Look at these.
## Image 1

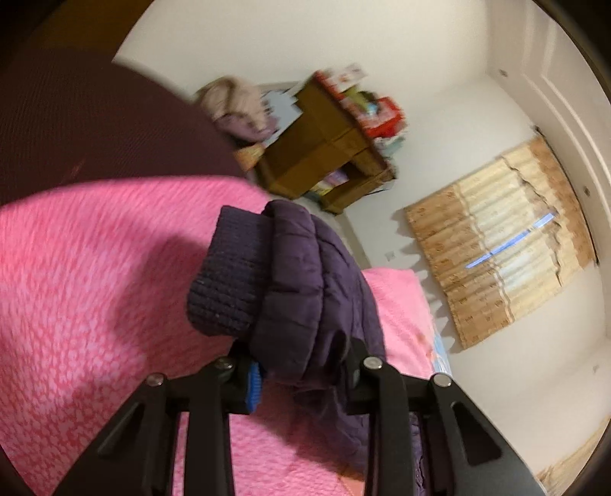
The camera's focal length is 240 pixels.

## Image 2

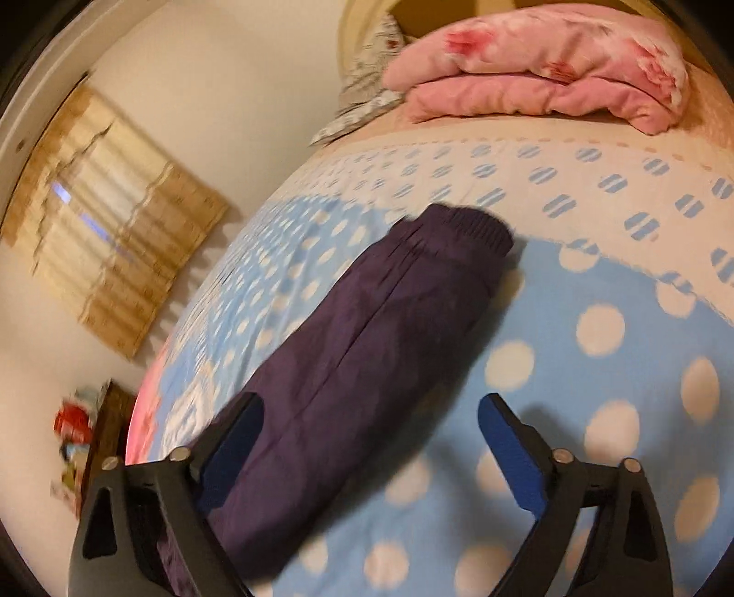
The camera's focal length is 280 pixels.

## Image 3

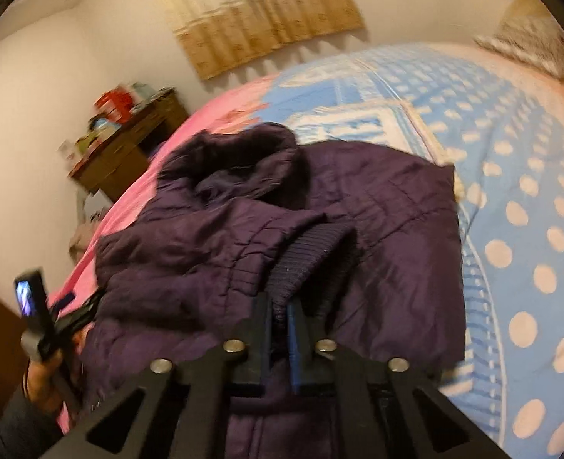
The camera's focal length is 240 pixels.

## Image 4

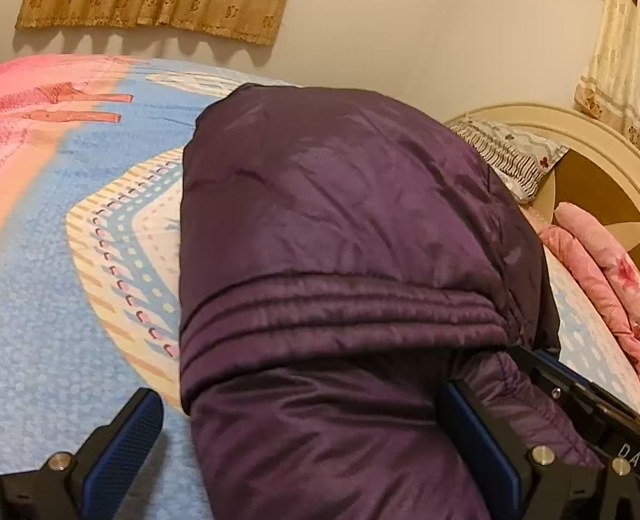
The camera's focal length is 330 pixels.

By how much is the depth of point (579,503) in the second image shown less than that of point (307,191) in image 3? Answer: 7.7 inches
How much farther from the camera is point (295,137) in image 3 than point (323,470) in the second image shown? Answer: 4.6 inches
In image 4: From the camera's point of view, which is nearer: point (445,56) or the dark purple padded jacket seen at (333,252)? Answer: the dark purple padded jacket seen at (333,252)
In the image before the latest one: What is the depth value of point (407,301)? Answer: 4.6 inches
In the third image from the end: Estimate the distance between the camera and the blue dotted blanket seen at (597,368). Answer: 3.7 inches
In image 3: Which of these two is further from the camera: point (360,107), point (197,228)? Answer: point (360,107)
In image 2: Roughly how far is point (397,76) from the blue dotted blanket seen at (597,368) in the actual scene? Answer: 22.2 inches
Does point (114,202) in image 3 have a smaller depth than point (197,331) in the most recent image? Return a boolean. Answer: false
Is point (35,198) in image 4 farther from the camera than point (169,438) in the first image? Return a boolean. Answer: true
